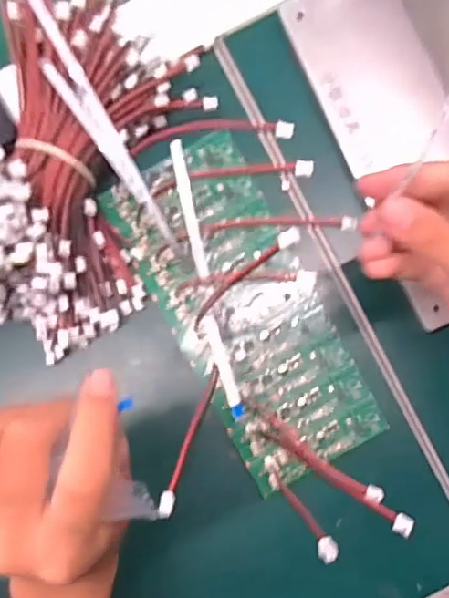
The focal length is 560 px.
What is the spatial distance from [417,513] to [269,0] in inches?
12.26

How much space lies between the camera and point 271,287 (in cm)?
33.3

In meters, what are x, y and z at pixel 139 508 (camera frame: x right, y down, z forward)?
(-0.032, 0.079, 0.206)

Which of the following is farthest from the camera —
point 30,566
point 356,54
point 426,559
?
point 356,54

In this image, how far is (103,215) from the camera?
343mm

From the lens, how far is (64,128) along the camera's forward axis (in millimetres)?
317

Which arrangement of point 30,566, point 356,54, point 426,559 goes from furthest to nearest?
point 356,54, point 426,559, point 30,566

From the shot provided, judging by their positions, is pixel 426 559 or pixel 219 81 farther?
pixel 219 81

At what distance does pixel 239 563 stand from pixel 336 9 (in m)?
0.326

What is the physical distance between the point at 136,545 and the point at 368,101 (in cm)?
29.0

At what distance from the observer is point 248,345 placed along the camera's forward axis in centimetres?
32.7

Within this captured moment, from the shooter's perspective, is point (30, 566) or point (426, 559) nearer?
point (30, 566)

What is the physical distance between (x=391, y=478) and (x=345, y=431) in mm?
42

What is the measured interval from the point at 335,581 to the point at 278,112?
29.0 centimetres

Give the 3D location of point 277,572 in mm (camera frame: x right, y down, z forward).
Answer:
(32, 168, 321)

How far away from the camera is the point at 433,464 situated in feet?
1.023

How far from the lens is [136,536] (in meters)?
0.320

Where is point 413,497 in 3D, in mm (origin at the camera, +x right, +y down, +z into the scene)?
(113, 118, 312)

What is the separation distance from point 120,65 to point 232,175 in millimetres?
77

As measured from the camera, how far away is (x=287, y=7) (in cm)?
35.0

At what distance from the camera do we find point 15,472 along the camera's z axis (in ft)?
0.667

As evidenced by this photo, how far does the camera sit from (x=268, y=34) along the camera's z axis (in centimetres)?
36.5

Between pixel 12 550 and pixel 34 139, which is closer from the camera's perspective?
pixel 12 550
